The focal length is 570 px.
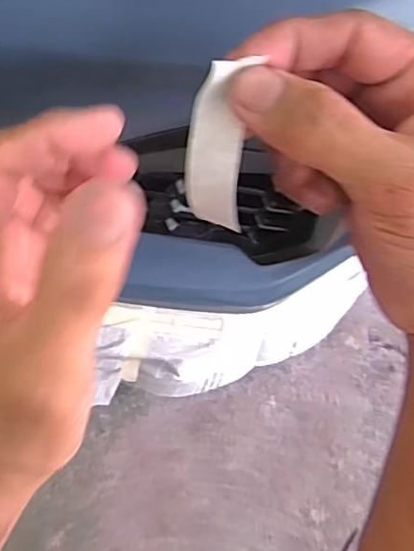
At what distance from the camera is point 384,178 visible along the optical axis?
181 millimetres

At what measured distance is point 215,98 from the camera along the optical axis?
0.200 meters

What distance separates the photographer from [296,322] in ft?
2.387

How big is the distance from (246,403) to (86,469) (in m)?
0.219

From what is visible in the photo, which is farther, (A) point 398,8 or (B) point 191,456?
(B) point 191,456

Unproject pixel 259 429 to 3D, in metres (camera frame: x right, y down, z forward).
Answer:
(0.062, 0.191, 0.769)

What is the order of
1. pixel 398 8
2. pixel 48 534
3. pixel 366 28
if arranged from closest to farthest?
1. pixel 366 28
2. pixel 398 8
3. pixel 48 534

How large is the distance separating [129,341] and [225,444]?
9.67 inches

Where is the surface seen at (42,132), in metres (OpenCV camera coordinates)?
(-0.056, -0.049, 0.182)

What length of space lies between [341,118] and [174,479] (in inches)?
24.08

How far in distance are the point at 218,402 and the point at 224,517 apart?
0.427 ft

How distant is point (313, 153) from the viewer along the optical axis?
18.7 cm

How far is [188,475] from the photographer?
71.9 cm

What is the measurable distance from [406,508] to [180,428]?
19.70 inches

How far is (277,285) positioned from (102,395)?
0.235 metres

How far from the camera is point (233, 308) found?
0.591 m

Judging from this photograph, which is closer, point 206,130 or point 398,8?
point 206,130

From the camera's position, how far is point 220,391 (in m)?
0.770

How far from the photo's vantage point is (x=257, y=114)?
0.634 feet

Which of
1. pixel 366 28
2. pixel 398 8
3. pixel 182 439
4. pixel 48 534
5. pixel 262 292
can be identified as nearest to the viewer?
pixel 366 28

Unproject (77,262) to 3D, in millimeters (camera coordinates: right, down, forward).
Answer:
(-39, -5, 167)

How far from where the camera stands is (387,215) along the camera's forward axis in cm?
18.6

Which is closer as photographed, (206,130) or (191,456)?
(206,130)
